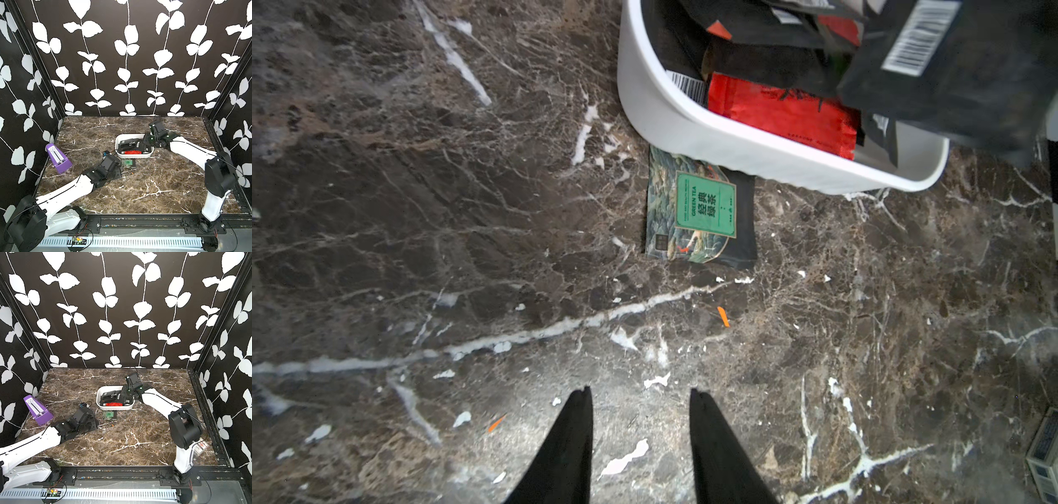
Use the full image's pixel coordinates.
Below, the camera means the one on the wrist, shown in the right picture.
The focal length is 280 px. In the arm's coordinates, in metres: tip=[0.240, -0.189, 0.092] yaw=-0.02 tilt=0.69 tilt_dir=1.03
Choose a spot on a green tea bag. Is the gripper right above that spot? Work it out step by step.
Green tea bag: at (701, 210)
Where the gripper would land: (598, 350)
Gap right in the image ≈ 0.067 m
Gap up in the image ≈ 0.083 m
Image right, in the arm's axes = (cos(yaw), sin(yaw)) = (cos(-0.02), sin(-0.02)) = (1.000, -0.020)
Image up, in the arm's axes = (-sin(yaw), cos(yaw)) = (0.020, 1.000)
Move = gap right × image right + gap up × image up = 0.067 × (1.000, -0.020) + 0.083 × (0.020, 1.000) = (0.069, 0.082) m
New position = tip + move = (0.240, -0.189) + (0.069, 0.082) = (0.309, -0.107) m
Length of the move = √(0.069² + 0.082²) = 0.107 m
Lined up (within 0.02 m)? 0.107 ≥ 0.02, so no
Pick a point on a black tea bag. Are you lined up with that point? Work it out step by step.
Black tea bag: at (950, 65)
Where the gripper would land: (598, 350)
Gap right in the image ≈ 0.130 m
Gap up in the image ≈ 0.126 m
Image right, in the arm's axes = (cos(yaw), sin(yaw)) = (cos(-0.02), sin(-0.02)) = (1.000, -0.020)
Image up, in the arm's axes = (-sin(yaw), cos(yaw)) = (0.020, 1.000)
Move = gap right × image right + gap up × image up = 0.130 × (1.000, -0.020) + 0.126 × (0.020, 1.000) = (0.133, 0.123) m
New position = tip + move = (0.240, -0.189) + (0.133, 0.123) = (0.373, -0.066) m
Length of the move = √(0.133² + 0.123²) = 0.181 m
Lined up (within 0.02 m)? 0.181 ≥ 0.02, so no
